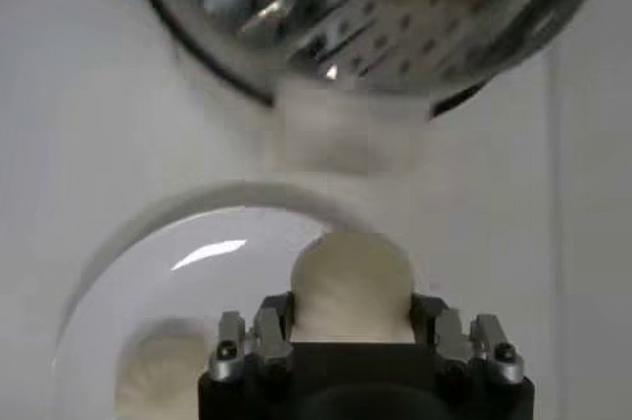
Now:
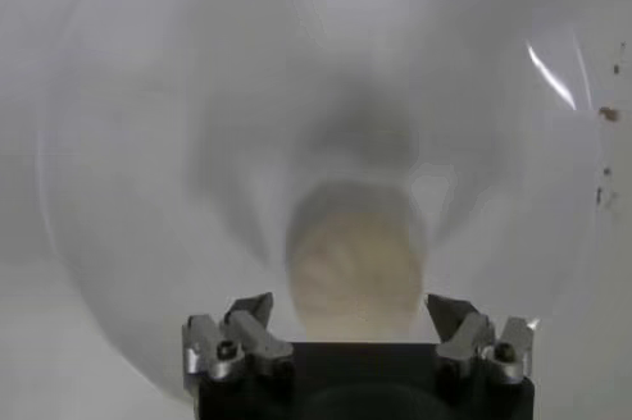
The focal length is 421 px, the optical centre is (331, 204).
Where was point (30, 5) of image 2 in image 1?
[31, 309]
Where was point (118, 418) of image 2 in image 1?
out of view
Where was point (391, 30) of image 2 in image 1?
[252, 299]
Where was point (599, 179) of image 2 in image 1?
hidden
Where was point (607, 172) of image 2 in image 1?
hidden
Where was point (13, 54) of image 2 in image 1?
[18, 339]
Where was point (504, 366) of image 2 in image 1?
on the gripper
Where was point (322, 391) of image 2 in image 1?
on the gripper
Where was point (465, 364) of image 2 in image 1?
on the gripper
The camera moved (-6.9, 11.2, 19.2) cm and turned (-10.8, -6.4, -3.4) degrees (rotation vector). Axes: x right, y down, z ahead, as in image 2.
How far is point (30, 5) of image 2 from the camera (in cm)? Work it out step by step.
In image 1: (31, 309)
Lens distortion: small
Corrected for the turn = (31, 309) rotated by (10.8, 6.4, 3.4) degrees = (100, 208)
Disparity in y = 208 − 5 = 203 px
Pixels from centre = 208 − 204 = 4 px
Depth = (focal length × move down − pixels from centre × move ahead) / disparity = (421 × 11.2 − 4 × 19.2) / 203 = (4715.2 − 76.8) / 203 = 4638.4 / 203 = 22.8 cm
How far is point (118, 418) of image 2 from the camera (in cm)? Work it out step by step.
In image 1: out of view, so can't triangulate
Estimated depth ≈ 24.9 cm
